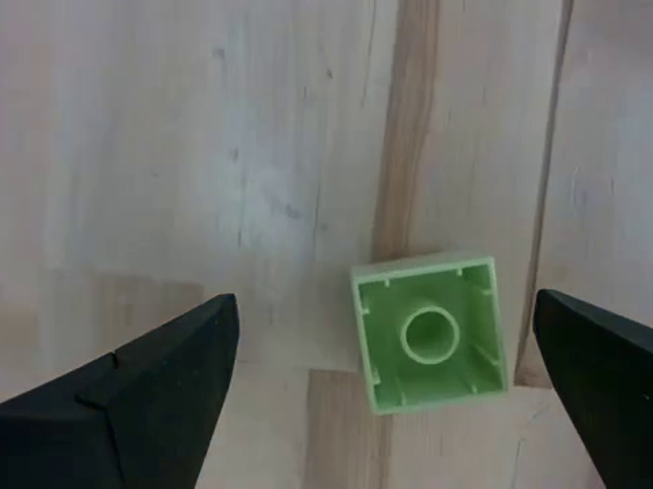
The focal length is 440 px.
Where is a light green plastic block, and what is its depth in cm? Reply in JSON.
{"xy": [425, 296], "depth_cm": 10.2}
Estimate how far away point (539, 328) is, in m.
0.11
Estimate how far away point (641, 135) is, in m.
0.12
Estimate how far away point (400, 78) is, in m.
0.12
